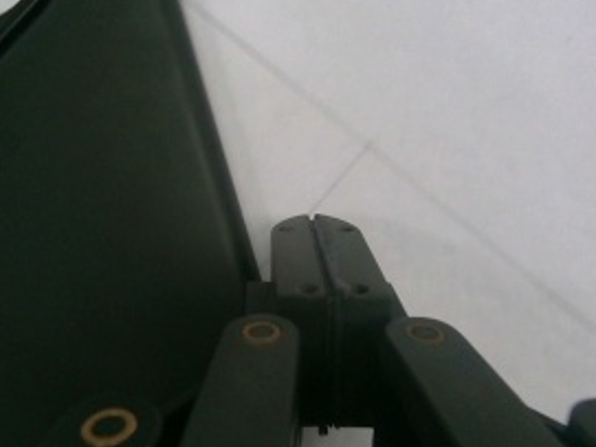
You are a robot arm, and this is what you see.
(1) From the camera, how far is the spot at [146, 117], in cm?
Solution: 9.5 centimeters
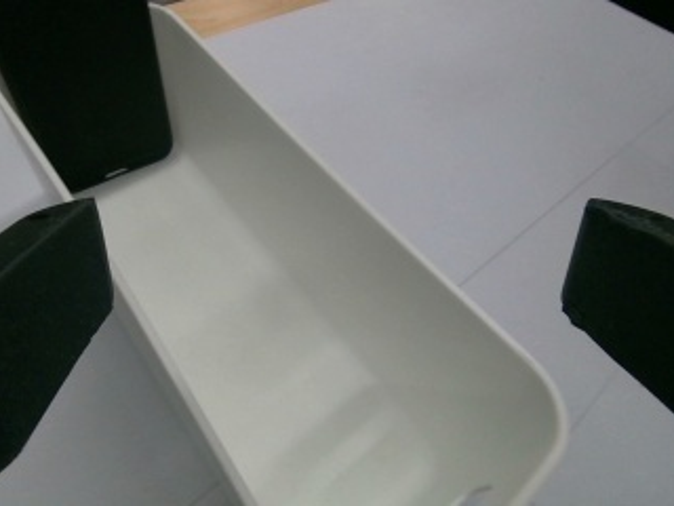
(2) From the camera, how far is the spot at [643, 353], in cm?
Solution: 7.8 centimeters
